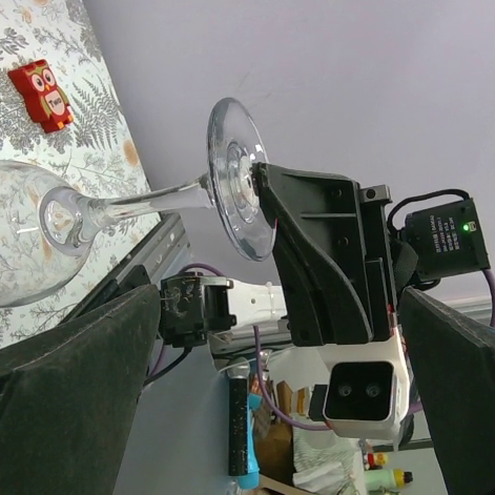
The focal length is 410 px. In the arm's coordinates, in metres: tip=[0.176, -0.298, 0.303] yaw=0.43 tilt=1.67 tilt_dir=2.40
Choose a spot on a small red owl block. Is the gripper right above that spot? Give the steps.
Small red owl block: at (34, 79)
Spot straight below the gripper: left of the image
Offset right in the image ≈ -0.111 m, after correcting for the viewing angle (in raw pixels, the point is right of the landing spot)
Offset up in the image ≈ 0.336 m
Image right, in the arm's axes = (cos(yaw), sin(yaw)) = (cos(0.43), sin(0.43)) = (0.909, 0.417)
Image up, in the arm's axes = (-sin(yaw), cos(yaw)) = (-0.417, 0.909)
Move = offset right * image right + offset up * image up = -0.111 * (0.909, 0.417) + 0.336 * (-0.417, 0.909) = (-0.241, 0.259) m
New position = tip + move = (0.176, -0.298) + (-0.241, 0.259) = (-0.065, -0.039) m
Distance to move = sqrt((-0.241)^2 + 0.259^2) = 0.354 m
Lined up (within 0.02 m)? 0.354 >= 0.02, so no
